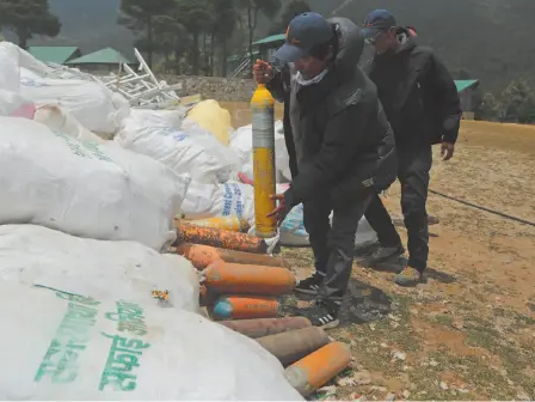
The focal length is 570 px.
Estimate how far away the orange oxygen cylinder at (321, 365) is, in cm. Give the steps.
Edges: (291, 385), (348, 347)
True span ≈ 24.9 cm
Span in pixels = sqrt((348 - 291)^2 + (385 - 347)^2) = 69 px
Distance = focal length * true span / span in pixels = 570 * 24.9 / 69 = 205.7 cm
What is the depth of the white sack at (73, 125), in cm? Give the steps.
Edges: (35, 106), (105, 140)
True span ≈ 41.5 cm
Span in pixels = sqrt((105 - 35)^2 + (140 - 106)^2) = 78 px
Distance = focal length * true span / span in pixels = 570 * 41.5 / 78 = 303.3 cm
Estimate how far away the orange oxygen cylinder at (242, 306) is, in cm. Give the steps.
Edges: (212, 307), (279, 307)
True span ≈ 28.1 cm
Span in pixels = 279 - 212 = 67 px
Distance = focal length * true span / span in pixels = 570 * 28.1 / 67 = 239.1 cm
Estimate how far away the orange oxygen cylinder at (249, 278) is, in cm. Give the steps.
Edges: (203, 277), (295, 280)
True span ≈ 39.9 cm
Span in pixels = sqrt((295 - 203)^2 + (280 - 277)^2) = 92 px
Distance = focal length * true span / span in pixels = 570 * 39.9 / 92 = 247.2 cm
